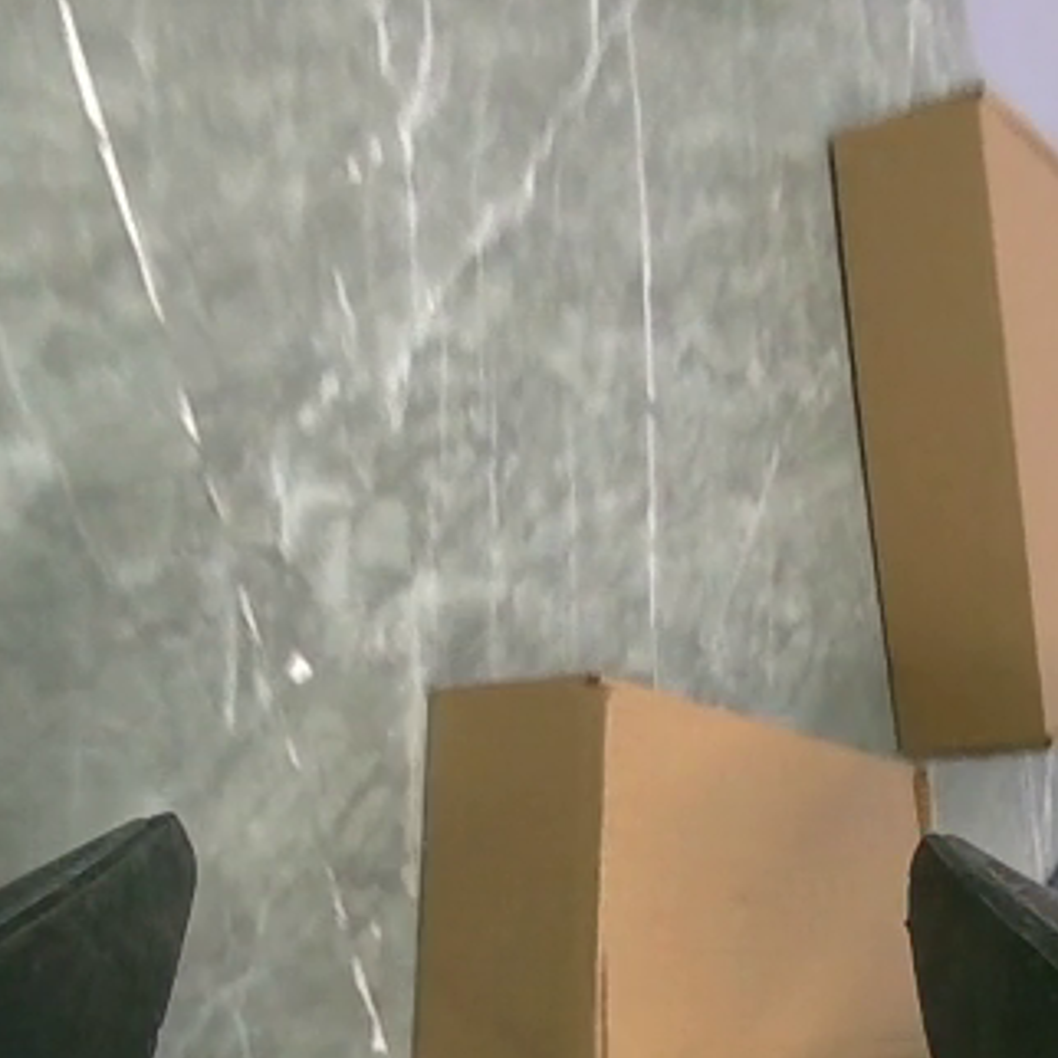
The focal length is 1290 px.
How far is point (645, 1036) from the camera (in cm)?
28.3
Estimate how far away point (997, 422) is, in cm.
49.9
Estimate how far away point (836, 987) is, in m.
0.350
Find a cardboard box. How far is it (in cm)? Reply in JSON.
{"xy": [967, 218], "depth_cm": 49.9}
